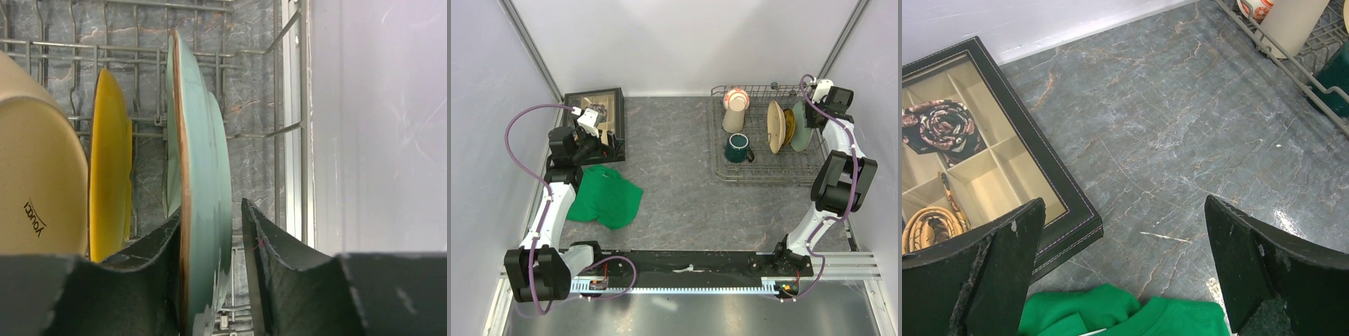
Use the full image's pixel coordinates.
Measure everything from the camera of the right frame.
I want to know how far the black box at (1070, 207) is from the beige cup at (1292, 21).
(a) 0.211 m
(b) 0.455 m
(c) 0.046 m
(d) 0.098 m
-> (b)
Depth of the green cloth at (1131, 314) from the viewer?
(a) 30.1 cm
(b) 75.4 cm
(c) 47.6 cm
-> (a)
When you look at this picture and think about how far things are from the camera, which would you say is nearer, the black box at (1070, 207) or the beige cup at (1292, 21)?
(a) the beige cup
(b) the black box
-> (b)
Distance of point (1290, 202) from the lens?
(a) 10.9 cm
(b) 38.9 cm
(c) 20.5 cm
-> (b)
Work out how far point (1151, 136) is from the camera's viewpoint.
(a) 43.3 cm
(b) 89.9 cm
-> (a)
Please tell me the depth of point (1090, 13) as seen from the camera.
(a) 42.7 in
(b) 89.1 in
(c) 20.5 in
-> (c)
